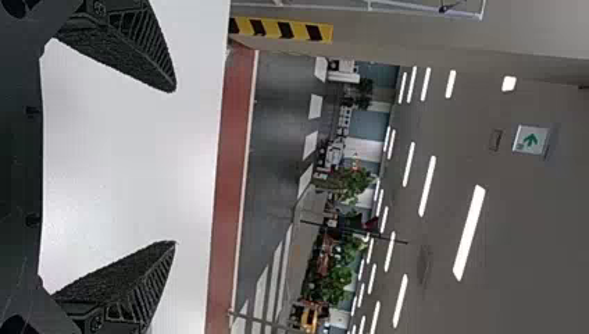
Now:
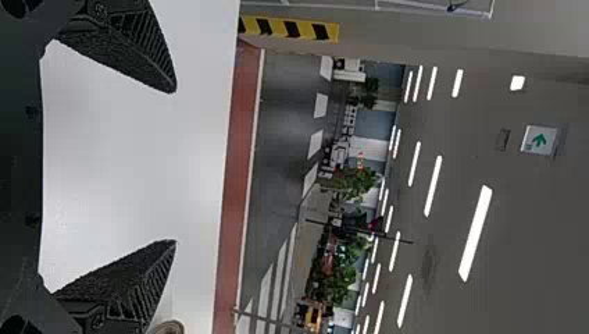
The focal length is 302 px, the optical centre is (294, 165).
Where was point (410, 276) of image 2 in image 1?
[405, 276]
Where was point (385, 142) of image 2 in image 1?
[379, 143]
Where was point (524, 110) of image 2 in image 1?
[517, 111]
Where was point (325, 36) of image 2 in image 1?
[319, 37]
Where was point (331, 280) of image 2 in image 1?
[327, 281]
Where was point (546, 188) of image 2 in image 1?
[538, 187]
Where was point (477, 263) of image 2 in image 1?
[471, 263]
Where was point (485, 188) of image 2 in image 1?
[478, 188]
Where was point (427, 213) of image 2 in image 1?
[421, 213]
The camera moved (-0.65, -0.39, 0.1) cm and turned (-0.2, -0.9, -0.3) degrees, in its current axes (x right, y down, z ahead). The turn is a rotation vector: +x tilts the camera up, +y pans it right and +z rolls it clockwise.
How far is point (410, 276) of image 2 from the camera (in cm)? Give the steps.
In image 1: (405, 276)
Lens distortion: small
Without the rotation = (405, 276) rotated by (0.2, 0.9, 0.3) degrees = (410, 276)
Shift in x = 410 - 410 = 0 px, too small to triangulate
Estimated depth ≈ 652.3 cm
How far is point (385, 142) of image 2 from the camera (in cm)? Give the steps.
In image 1: (379, 143)
Lens distortion: small
Without the rotation = (379, 143) rotated by (0.2, 0.9, 0.3) degrees = (384, 142)
Shift in x = 384 - 385 = -1 px, too small to triangulate
Estimated depth ≈ 1344.1 cm
